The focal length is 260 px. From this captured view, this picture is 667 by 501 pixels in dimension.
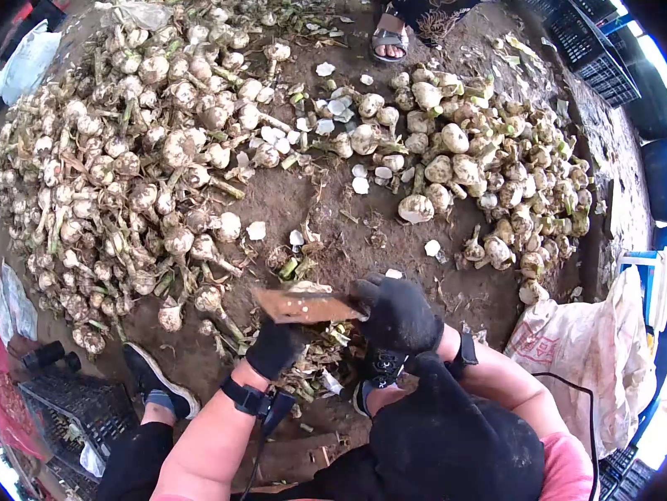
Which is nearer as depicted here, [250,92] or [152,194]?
[152,194]

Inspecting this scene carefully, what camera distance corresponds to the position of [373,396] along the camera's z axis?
0.409 m

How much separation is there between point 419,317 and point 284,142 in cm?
39.9

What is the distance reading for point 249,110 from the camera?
0.422 metres

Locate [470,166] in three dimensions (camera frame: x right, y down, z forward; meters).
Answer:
(0.246, -0.151, 0.394)

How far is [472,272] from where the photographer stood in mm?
507

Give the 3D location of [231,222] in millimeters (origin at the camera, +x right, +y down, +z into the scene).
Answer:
(-186, -52, 441)

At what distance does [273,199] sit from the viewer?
473 mm

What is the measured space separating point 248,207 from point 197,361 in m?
0.364

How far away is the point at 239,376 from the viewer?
0.286 m

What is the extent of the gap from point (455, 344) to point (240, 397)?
27.5 centimetres

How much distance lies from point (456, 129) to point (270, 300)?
414mm

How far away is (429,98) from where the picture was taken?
396 millimetres

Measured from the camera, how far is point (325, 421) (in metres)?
0.510

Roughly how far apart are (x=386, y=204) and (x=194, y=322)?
477 mm

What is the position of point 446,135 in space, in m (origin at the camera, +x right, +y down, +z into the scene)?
(0.203, -0.205, 0.393)

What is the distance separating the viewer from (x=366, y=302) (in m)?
0.279

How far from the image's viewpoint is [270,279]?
0.482 meters

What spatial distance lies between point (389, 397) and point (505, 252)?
35.5 centimetres
